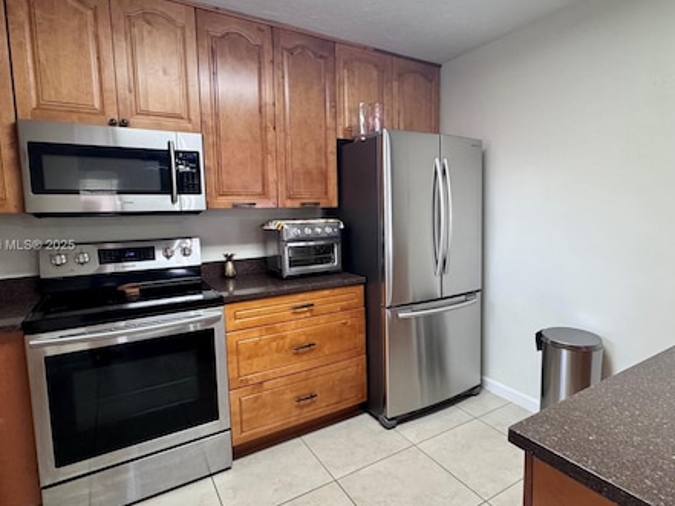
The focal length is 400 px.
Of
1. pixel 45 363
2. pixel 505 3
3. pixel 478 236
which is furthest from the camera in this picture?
pixel 478 236

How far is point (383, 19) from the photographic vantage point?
225cm

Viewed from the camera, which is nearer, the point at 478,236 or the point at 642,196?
the point at 642,196

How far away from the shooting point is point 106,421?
1846mm

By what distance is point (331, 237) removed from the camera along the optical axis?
2496 millimetres

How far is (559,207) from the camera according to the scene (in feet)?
7.36

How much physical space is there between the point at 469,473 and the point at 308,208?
1885 mm

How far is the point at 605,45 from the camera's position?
1944mm

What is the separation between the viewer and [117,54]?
202cm

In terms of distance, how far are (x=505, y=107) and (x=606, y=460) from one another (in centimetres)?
234

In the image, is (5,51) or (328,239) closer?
(5,51)

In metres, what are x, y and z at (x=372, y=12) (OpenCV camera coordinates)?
(0.21, -1.33, 2.18)

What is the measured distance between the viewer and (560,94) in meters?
2.17

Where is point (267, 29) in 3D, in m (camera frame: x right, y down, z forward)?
(-0.39, -1.28, 2.32)

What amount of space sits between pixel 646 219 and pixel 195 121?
2359mm

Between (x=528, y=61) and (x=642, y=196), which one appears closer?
(x=642, y=196)

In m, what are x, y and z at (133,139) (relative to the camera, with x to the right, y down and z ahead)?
(-0.96, -0.54, 2.00)

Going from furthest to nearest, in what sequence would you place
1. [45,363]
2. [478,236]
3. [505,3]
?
[478,236]
[505,3]
[45,363]

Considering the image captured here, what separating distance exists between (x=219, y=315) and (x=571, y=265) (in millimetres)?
1941

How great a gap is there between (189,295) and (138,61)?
3.88 ft

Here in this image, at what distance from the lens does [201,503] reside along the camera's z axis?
1901 mm

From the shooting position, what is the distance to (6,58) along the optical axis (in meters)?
1.83

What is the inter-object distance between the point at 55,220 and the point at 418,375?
218 cm
